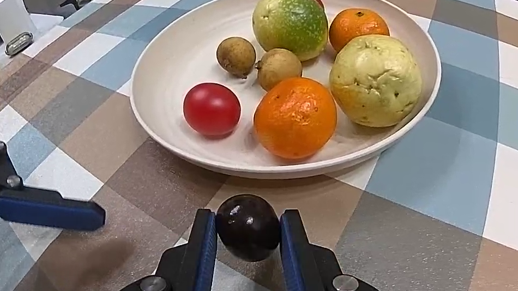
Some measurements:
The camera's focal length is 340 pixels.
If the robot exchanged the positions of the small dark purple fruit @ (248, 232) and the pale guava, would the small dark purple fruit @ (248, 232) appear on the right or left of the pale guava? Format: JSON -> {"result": "right"}
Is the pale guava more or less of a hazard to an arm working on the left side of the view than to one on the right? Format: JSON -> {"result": "less"}
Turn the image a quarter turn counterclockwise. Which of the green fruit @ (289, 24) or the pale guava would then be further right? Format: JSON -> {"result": "the pale guava"}
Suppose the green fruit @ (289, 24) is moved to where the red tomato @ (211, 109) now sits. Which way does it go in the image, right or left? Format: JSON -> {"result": "left"}
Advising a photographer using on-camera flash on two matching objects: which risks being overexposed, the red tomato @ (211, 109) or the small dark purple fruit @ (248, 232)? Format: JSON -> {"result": "the small dark purple fruit"}
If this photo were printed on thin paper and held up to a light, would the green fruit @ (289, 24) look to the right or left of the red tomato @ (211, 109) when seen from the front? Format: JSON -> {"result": "right"}
